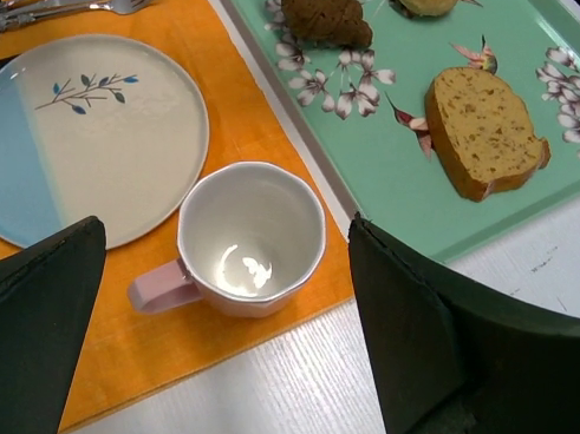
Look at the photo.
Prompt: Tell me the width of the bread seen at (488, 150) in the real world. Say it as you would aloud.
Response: four inches

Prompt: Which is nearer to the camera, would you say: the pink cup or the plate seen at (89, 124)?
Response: the pink cup

